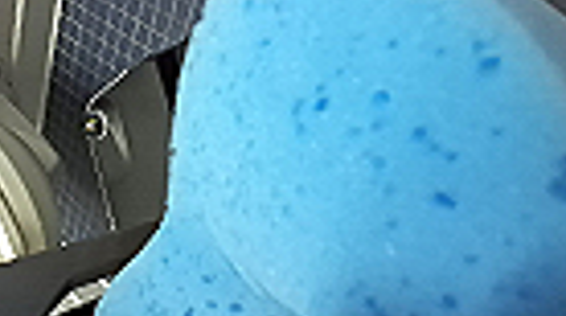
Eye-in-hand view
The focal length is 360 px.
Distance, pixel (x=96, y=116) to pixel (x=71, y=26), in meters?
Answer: Looks like 0.587 m.
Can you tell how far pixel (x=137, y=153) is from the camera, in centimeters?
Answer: Maybe 62.9 cm.
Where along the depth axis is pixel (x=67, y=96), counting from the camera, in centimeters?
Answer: 113.2 cm or so.
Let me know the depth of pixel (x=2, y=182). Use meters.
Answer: Somewhere near 0.598 m.
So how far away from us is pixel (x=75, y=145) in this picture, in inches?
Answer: Its depth is about 46.2 in.
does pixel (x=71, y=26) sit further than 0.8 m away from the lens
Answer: Yes
